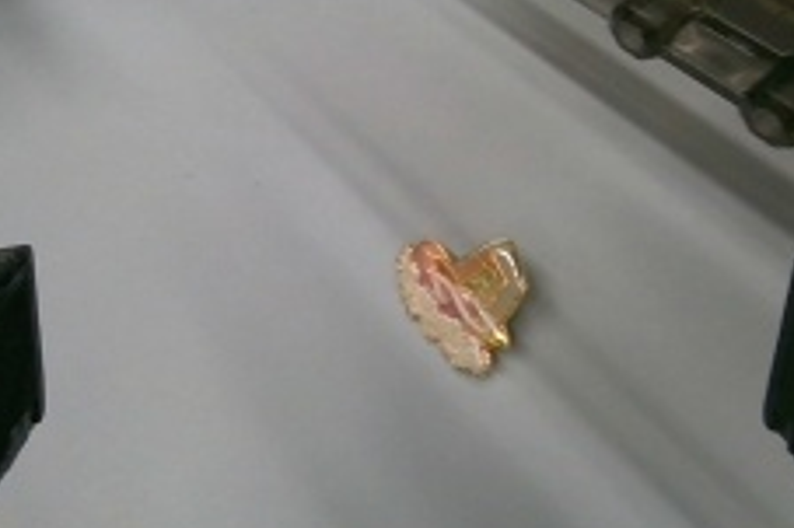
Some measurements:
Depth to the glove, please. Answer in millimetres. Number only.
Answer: not in the image
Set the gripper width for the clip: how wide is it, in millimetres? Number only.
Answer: 28
